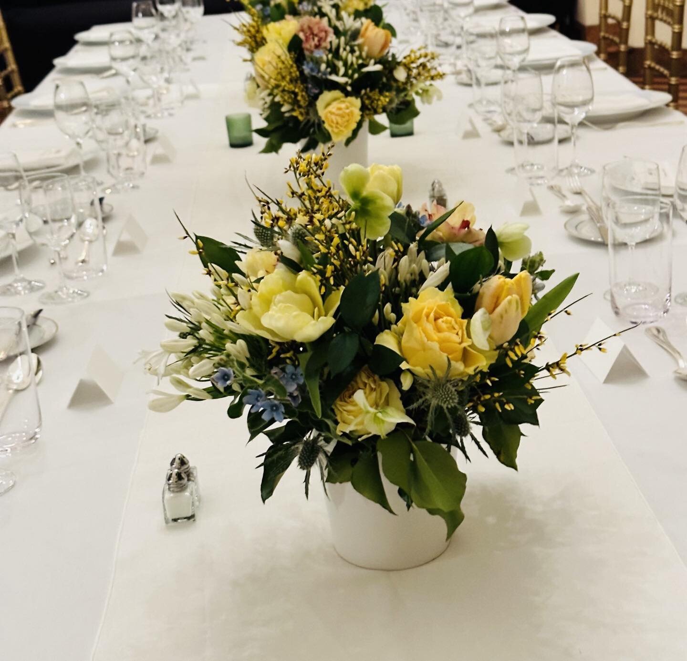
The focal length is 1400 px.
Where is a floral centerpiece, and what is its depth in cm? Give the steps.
Position in the image: (367, 338)
Edges: (174, 300), (566, 372)
Size in pixels = sqrt((566 - 174)^2 + (372 - 300)^2) = 399 px
Real size ≈ 30.9 cm
Depth = focal length * real size / size in pixels = 1400 * 30.9 / 399 = 108.4 cm
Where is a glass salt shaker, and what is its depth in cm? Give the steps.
Position in the image: (179, 497)
Edges: (176, 469), (180, 520)
Size in pixels = sqrt((180 - 176)^2 + (520 - 469)^2) = 51 px
Real size ≈ 4.7 cm
Depth = focal length * real size / size in pixels = 1400 * 4.7 / 51 = 129.0 cm
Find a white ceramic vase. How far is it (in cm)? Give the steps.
Position in the image: (382, 530)
Edges: (327, 511), (446, 549)
Size in pixels = sqrt((446 - 327)^2 + (549 - 511)^2) = 125 px
Real size ≈ 10.4 cm
Depth = focal length * real size / size in pixels = 1400 * 10.4 / 125 = 116.5 cm
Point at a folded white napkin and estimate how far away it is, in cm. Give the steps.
Position in the image: (618, 103)
Edges: (591, 105), (648, 100)
Size in pixels = sqrt((648 - 591)^2 + (105 - 100)^2) = 57 px
Real size ≈ 9.3 cm
Depth = focal length * real size / size in pixels = 1400 * 9.3 / 57 = 228.4 cm
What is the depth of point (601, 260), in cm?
173.4
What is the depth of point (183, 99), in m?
2.806
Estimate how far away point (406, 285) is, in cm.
110.3
